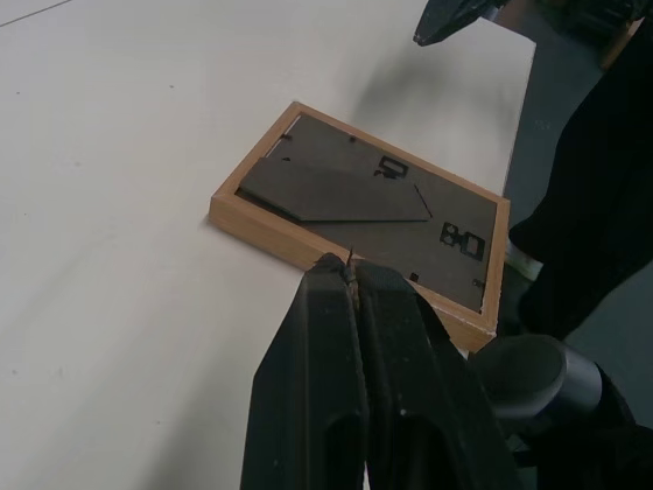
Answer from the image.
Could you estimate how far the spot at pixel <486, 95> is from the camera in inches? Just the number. 18.1
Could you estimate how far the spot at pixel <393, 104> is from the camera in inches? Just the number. 15.7
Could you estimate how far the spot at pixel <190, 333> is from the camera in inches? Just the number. 8.6
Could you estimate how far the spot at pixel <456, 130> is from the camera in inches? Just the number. 15.8
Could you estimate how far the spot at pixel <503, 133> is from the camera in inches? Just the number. 16.5
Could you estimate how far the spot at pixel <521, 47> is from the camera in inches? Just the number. 22.7
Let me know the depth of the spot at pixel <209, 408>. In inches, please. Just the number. 7.8
